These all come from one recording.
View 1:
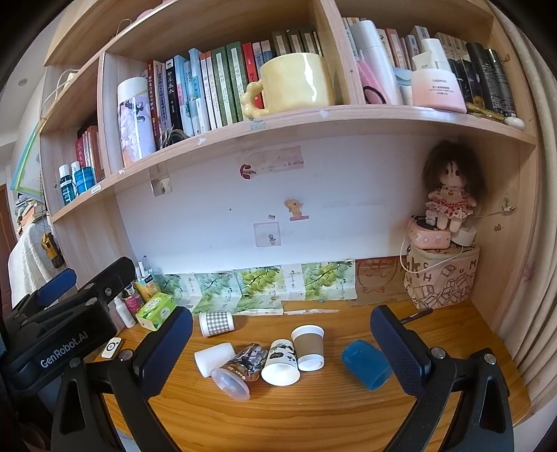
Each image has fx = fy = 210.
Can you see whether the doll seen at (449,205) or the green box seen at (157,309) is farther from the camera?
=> green box
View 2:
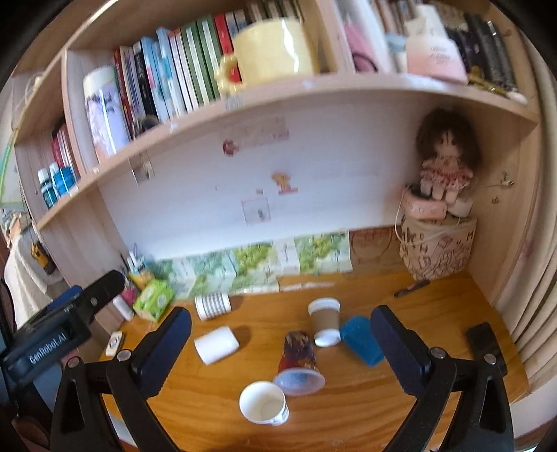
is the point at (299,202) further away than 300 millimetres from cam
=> yes
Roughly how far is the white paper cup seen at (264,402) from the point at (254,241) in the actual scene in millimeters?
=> 433
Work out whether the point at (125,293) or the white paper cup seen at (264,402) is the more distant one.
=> point at (125,293)
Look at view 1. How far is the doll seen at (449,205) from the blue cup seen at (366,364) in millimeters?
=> 391
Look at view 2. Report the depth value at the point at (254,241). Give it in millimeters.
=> 623
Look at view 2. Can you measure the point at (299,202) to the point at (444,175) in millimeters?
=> 372
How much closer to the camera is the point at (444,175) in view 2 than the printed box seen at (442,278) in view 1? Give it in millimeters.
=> 57
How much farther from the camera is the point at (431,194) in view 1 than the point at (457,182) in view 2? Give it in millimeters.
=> 92
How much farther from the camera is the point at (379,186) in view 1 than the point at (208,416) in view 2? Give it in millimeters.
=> 188
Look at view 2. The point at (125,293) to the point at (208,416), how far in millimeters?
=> 505
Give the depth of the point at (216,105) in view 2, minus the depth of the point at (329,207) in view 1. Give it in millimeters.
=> -366
